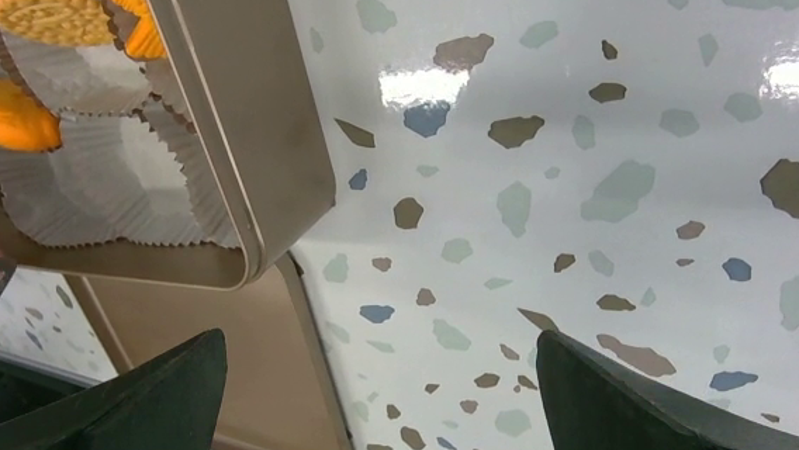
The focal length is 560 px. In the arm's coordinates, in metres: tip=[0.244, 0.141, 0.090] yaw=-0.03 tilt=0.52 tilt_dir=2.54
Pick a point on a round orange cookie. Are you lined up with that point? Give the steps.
Round orange cookie: pixel (41, 4)
Going straight down, the gripper lands at: (478, 210)
Gap right in the image ~ -0.156 m
Gap up in the image ~ 0.067 m
Image right, in the arm's axes = (cos(yaw), sin(yaw)) = (cos(-0.03), sin(-0.03)) = (1.000, -0.030)
Image up, in the arm's axes = (-sin(yaw), cos(yaw)) = (0.030, 1.000)
Move = gap right * image right + gap up * image up = -0.156 * (1.000, -0.030) + 0.067 * (0.030, 1.000) = (-0.154, 0.072) m
New position = tip + move = (0.244, 0.141) + (-0.154, 0.072) = (0.090, 0.213) m
Distance to move = sqrt((-0.154)**2 + 0.072**2) = 0.170 m
Lined up (within 0.02 m)? 0.170 >= 0.02, so no
